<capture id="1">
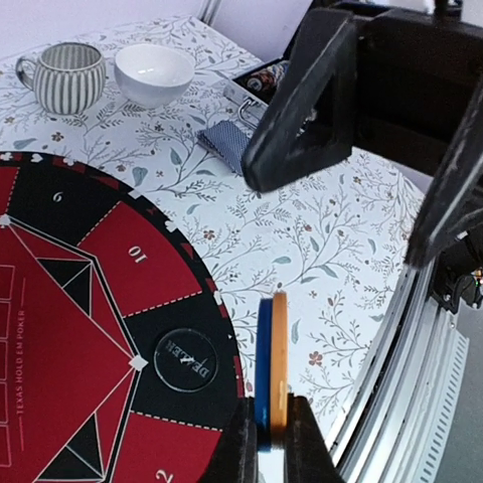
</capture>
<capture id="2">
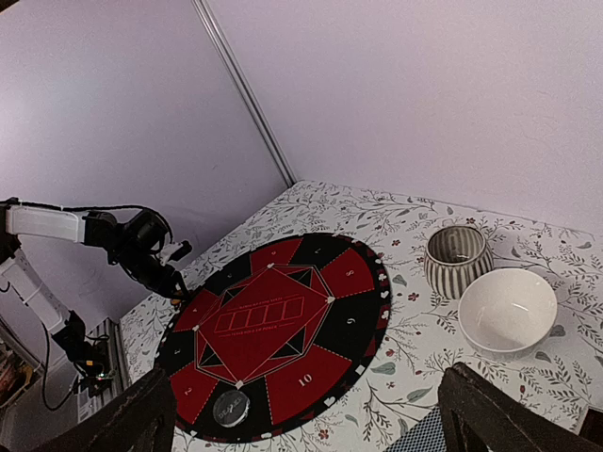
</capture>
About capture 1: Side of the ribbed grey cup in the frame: left.
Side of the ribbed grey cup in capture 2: right.
